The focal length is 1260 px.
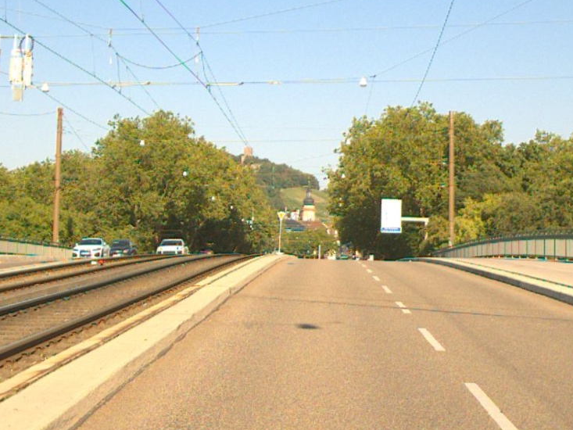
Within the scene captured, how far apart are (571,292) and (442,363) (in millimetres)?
11645

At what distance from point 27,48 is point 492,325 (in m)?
26.7

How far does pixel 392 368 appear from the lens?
12.8 metres

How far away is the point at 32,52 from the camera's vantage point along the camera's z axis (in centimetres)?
4145

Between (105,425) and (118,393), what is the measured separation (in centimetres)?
156

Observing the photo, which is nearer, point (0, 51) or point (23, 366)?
point (23, 366)

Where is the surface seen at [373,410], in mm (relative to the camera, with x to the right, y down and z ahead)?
(687, 1470, 9966)

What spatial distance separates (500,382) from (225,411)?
3.11 meters

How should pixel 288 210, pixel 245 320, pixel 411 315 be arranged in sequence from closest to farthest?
pixel 245 320 → pixel 411 315 → pixel 288 210

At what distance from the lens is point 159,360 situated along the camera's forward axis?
13313mm

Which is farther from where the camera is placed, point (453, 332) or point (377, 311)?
point (377, 311)

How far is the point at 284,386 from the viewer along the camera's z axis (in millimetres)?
11307

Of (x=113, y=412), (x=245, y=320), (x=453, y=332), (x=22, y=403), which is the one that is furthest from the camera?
(x=245, y=320)

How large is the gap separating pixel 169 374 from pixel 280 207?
48558 millimetres

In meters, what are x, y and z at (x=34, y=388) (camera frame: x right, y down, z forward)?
(-1.97, 1.29, 10.00)

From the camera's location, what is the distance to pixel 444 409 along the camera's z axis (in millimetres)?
10121

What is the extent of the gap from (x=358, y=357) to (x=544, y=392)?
3.14 meters

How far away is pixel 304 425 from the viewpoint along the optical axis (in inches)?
366

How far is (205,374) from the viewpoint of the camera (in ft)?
40.2

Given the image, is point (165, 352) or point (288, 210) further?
point (288, 210)

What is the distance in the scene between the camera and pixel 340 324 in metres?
17.8

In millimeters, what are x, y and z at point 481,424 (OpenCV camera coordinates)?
(1448, 1486, 9335)

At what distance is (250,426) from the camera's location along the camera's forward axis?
9.31 metres
